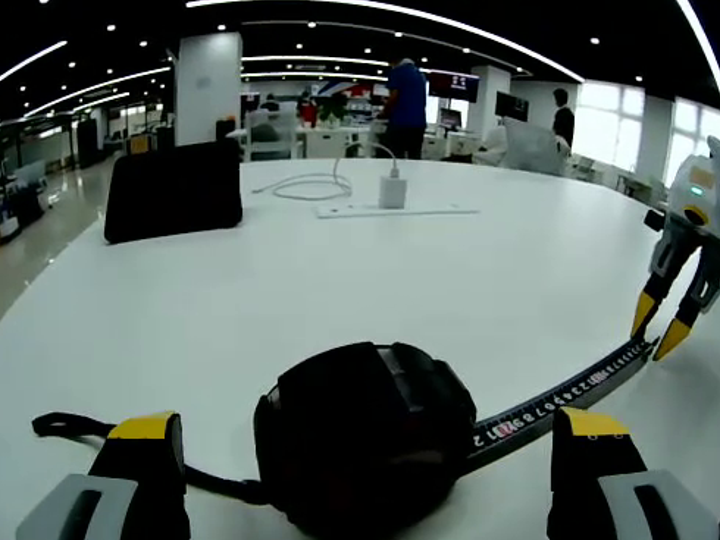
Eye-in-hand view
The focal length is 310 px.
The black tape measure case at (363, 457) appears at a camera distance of eight centimetres.
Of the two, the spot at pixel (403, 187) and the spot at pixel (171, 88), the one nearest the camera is the spot at pixel (403, 187).
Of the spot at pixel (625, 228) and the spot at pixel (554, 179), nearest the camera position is the spot at pixel (625, 228).
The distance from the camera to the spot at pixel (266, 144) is two hundred sixty-nine centimetres.
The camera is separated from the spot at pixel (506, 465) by fourteen centimetres.
